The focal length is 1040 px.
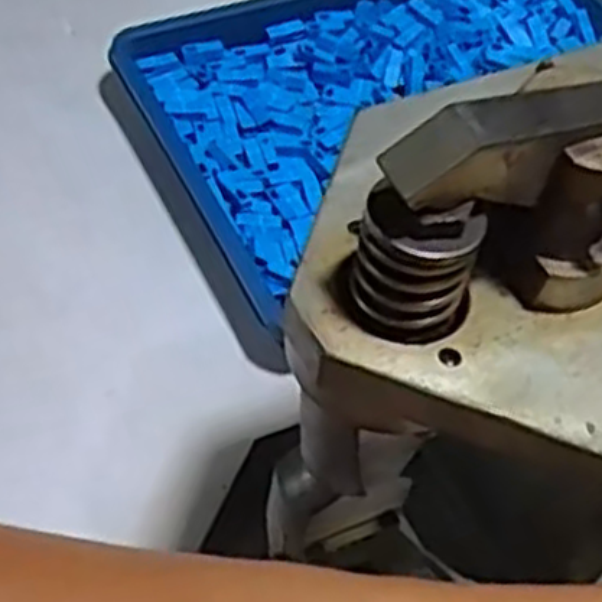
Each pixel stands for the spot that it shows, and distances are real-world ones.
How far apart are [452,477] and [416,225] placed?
0.763ft

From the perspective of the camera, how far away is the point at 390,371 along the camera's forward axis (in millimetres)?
267

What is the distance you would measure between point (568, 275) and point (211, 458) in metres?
0.261

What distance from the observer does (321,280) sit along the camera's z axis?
28.1 cm

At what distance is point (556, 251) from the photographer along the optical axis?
0.274 metres

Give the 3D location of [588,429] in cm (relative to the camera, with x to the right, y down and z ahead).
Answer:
(7.1, 3.2, 26.3)

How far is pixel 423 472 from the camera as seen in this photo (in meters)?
0.462

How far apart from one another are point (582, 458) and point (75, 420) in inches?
11.46

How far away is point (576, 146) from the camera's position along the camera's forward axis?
0.254m

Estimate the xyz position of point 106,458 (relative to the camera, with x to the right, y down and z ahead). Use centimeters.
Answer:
(-9.2, 7.4, 48.2)

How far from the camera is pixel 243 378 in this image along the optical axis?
0.522 m

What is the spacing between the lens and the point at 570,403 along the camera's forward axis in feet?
0.874

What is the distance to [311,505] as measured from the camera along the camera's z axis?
1.133 ft

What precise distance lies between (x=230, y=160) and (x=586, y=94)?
1.144 ft

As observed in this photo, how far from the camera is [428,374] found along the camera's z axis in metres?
0.268

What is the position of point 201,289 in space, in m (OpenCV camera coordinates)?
(-0.053, -0.006, 0.549)
